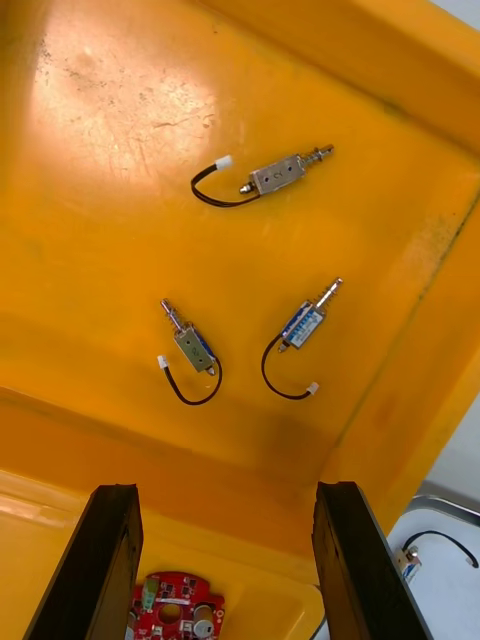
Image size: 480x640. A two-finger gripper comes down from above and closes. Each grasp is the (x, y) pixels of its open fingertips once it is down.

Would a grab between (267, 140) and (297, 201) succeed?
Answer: Yes

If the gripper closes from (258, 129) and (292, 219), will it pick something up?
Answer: Yes

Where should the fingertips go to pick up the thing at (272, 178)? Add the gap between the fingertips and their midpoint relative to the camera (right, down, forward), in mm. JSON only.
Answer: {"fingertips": [[270, 143], [294, 200]], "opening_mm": 37, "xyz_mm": [32, -85, 241]}

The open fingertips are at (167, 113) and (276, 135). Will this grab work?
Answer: No

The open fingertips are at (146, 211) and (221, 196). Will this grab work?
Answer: No

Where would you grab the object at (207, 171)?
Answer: [[176, 171], [239, 190]]

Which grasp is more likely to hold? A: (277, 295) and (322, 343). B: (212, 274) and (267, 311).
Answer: A

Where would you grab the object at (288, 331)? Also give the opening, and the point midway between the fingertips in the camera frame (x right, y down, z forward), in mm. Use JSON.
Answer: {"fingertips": [[280, 303], [317, 338]], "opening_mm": 36, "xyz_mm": [46, 7, 266]}

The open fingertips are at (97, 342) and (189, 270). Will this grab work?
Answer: No

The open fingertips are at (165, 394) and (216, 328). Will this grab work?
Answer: Yes

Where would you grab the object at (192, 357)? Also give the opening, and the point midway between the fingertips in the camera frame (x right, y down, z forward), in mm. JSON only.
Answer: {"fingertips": [[151, 372], [219, 331]], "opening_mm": 55, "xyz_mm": [-31, 28, 265]}

